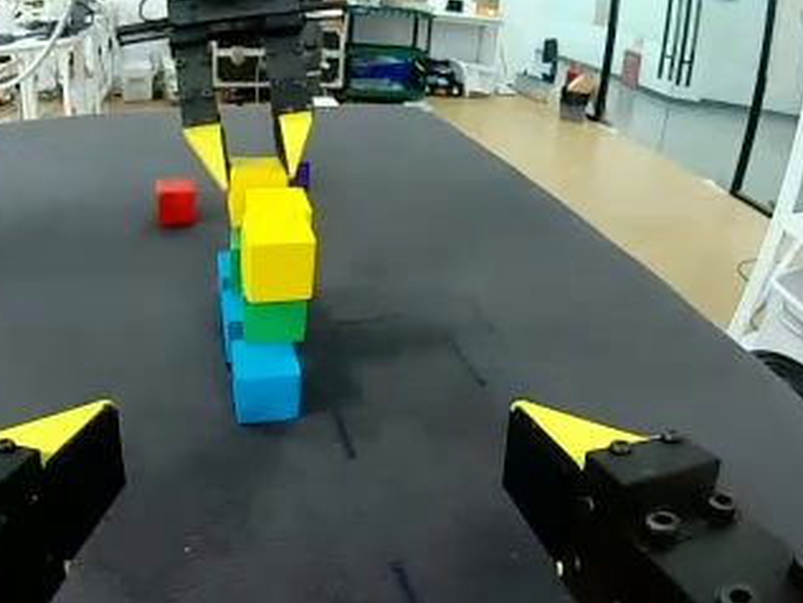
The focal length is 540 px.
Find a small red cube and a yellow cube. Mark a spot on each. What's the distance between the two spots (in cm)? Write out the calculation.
Small red cube: at (173, 191), depth ≈ 42.0 cm
Yellow cube: at (279, 241), depth ≈ 22.6 cm
Difference across the image ≈ 11.2 cm
Depth difference = 42.0 - 22.6 = 19.4 cm
Straight-line distance = sqrt(difference across the image^2 + depth difference^2) = sqrt(11.2^2 + 19.4^2) = 22.4 cm
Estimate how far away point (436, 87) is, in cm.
438.2
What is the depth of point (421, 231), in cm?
44.0
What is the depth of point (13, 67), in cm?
265.7
